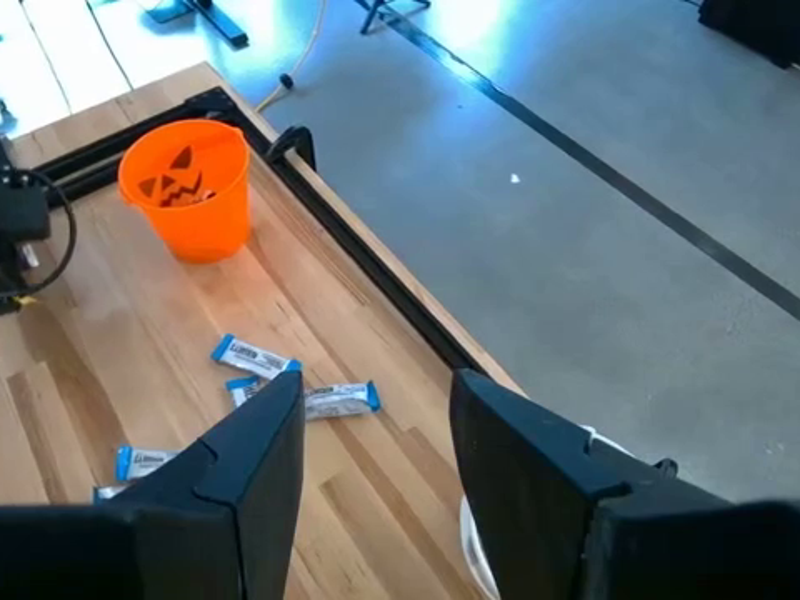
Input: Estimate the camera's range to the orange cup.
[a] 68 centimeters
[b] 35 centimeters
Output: [a]
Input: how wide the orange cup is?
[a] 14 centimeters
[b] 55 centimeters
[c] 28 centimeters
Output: [a]
